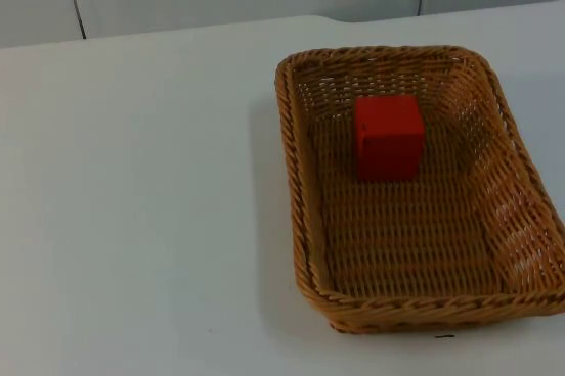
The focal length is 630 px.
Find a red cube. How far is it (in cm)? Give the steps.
Location: (388, 137)
Edge pixels: (389, 95), (389, 181)
Apparent size = 181 - 95 = 86 px
Physical size ≈ 7.2 cm
Depth = focal length × physical size / apparent size = 630 × 7.2 / 86 = 52.7 cm
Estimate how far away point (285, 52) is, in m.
0.70
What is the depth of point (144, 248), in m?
0.53
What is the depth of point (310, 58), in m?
0.58
